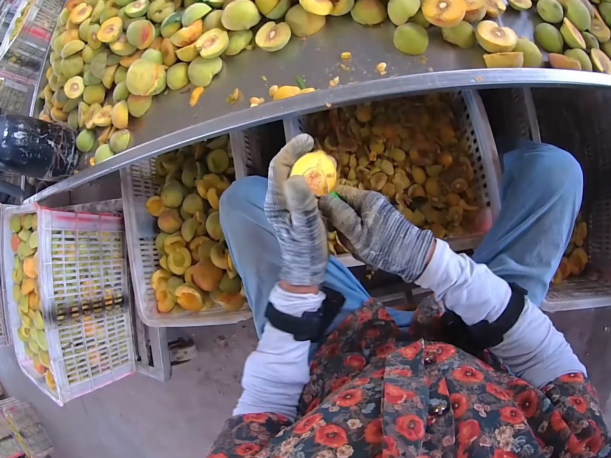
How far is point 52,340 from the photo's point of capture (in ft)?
1.581

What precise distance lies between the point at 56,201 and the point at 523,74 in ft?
5.655

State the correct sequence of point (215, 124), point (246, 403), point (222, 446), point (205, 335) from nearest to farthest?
point (222, 446) → point (246, 403) → point (215, 124) → point (205, 335)

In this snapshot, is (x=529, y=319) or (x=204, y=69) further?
(x=204, y=69)

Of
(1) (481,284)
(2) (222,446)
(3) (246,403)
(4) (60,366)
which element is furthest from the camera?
(4) (60,366)

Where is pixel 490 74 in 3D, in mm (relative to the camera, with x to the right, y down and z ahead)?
(227, -181, 273)

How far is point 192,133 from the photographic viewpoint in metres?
0.376

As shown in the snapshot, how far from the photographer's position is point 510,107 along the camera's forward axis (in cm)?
51.4

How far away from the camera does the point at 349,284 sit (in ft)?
1.439

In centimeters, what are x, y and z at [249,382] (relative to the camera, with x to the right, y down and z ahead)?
(-6.0, 17.6, 30.5)

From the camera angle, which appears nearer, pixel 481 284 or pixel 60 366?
pixel 481 284

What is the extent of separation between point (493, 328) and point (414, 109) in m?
0.452

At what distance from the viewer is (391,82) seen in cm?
30.5

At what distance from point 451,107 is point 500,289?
0.439 m

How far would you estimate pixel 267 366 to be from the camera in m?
0.300

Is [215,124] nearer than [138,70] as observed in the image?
Yes

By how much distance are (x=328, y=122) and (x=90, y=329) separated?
2.564ft

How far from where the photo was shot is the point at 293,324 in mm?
305

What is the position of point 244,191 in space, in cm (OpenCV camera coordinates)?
(-8.9, -5.4, 42.9)

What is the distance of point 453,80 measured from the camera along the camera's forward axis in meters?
0.289

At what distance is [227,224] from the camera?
17.65 inches

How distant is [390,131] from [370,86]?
0.245 m

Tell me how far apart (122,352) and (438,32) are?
41.69 inches
